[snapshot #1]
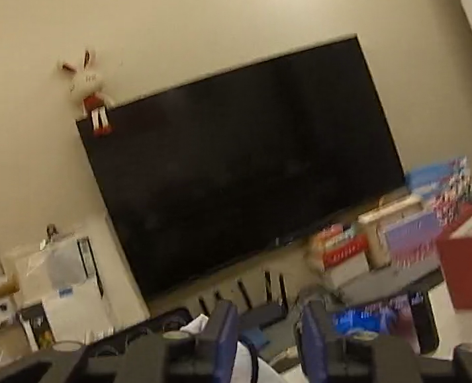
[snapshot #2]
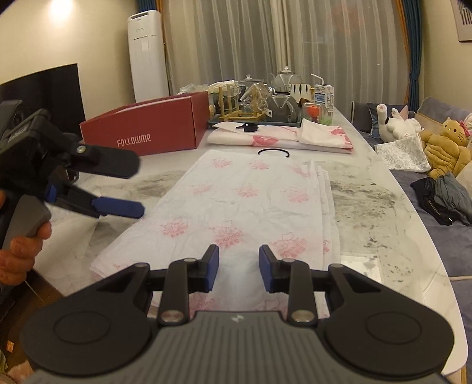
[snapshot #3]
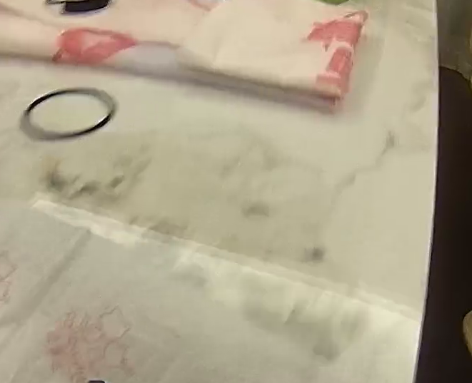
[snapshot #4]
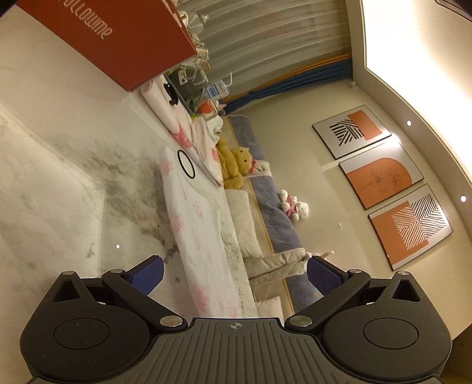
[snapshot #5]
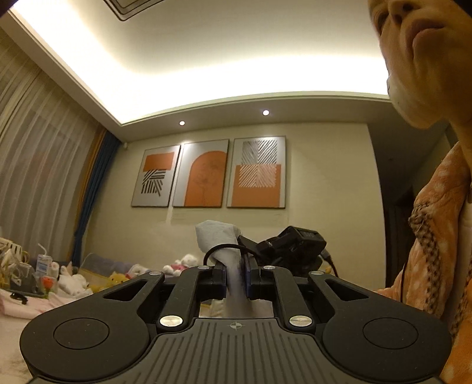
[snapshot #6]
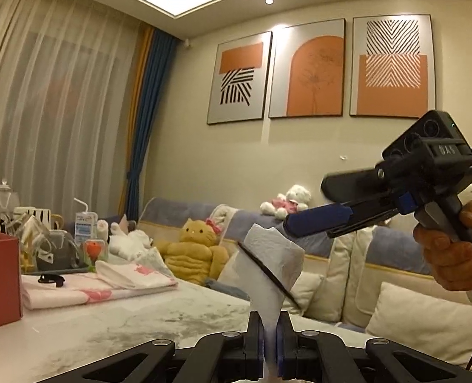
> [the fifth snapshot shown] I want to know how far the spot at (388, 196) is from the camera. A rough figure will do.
I'd estimate 3.1 meters.
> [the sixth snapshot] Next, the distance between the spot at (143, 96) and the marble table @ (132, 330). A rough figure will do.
About 2.5 meters, straight-line.
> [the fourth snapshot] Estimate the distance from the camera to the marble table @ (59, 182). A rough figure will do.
The depth is 0.1 meters.
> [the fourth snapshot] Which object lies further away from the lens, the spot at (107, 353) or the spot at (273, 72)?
The spot at (273, 72).
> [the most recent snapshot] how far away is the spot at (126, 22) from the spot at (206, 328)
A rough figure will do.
That's roughly 2.8 meters.
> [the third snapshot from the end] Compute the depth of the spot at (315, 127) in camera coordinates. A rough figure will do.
Roughly 2.0 meters from the viewpoint.
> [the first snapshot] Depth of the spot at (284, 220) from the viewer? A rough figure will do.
The spot at (284, 220) sits about 2.0 meters away.
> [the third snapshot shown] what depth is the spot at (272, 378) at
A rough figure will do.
The camera is 0.2 meters from the spot at (272, 378).
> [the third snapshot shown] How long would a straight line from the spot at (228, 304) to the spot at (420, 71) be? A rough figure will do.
About 0.3 meters.
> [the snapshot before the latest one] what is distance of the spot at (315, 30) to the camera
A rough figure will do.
1.3 meters from the camera.
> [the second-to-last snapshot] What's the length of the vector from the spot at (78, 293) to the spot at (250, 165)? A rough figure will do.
Best guess: 1.8 meters.
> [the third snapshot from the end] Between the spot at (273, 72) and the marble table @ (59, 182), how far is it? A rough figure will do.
That's roughly 2.5 meters.
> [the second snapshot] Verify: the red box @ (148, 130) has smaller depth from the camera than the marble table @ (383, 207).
No
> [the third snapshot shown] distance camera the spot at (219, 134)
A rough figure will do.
The camera is 0.3 meters from the spot at (219, 134).
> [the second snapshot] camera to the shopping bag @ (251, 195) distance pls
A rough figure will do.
Estimated at 0.2 meters.
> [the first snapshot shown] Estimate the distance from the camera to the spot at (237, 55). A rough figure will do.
The depth is 2.0 meters.
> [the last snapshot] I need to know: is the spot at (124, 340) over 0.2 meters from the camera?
Yes
